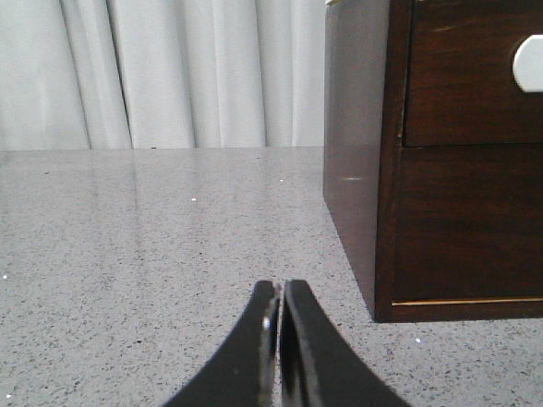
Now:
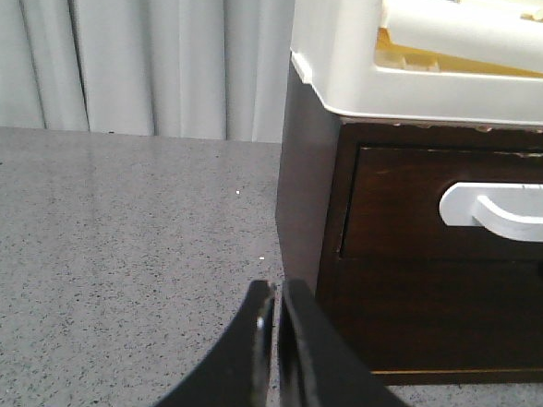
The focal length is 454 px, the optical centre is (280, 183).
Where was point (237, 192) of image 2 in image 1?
[281, 180]
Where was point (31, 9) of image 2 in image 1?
[76, 32]
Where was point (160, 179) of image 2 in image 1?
[201, 176]
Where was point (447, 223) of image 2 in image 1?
[525, 89]
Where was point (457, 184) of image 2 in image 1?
[532, 36]
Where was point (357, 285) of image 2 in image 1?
[426, 181]
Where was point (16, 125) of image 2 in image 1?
[62, 147]
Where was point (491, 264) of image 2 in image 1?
out of view
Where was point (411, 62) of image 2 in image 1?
out of view
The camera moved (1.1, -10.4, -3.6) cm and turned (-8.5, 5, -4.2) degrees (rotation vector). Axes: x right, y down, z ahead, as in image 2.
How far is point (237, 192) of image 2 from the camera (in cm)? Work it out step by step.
Match in image 1: (281, 180)
Lens distortion: small
With the camera's turn undone = (281, 180) rotated by (8.5, -5, 4.2) degrees = (244, 111)
Parallax in y = 111 - 192 = -81 px
Pixels from centre = 111 - 183 = -72 px
Depth = (focal length * move down - pixels from centre * move ahead) / parallax = (454 * (-10.4) - (-72) * (-3.6)) / (-81) = (-4721.6 - 259.2) / (-81) = -4980.8 / (-81) = 61.5 cm
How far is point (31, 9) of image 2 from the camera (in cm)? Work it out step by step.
Match in image 1: (76, 32)
Lens distortion: small
With the camera's turn undone = (76, 32) rotated by (8.5, -5, 4.2) degrees = (26, -75)
Parallax in y = -75 - 9 = -84 px
Pixels from centre = -75 - 183 = -258 px
Depth = (focal length * move down - pixels from centre * move ahead) / parallax = (454 * (-10.4) - (-258) * (-3.6)) / (-84) = (-4721.6 - 928.8) / (-84) = -5650.4 / (-84) = 67.3 cm
